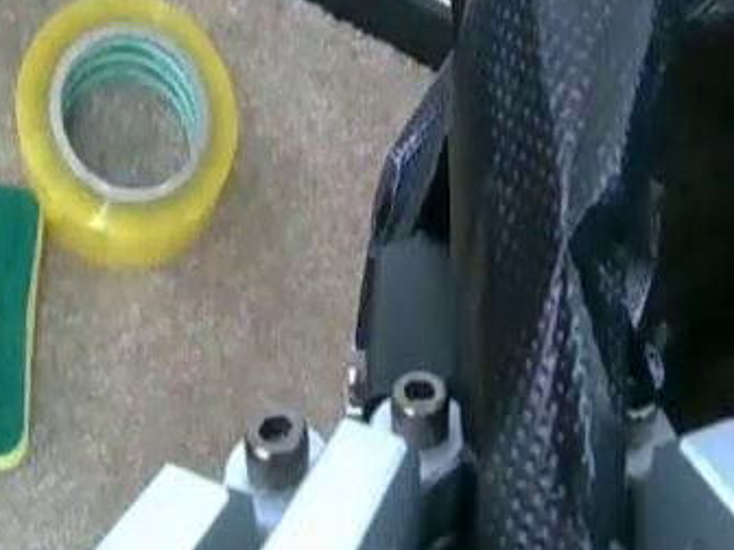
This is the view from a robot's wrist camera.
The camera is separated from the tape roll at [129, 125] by 45.9 centimeters.
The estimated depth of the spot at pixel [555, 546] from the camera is 8.3 centimeters.
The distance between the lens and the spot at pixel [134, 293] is 43.7 centimeters.
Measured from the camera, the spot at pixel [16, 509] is 38.7 centimeters away.
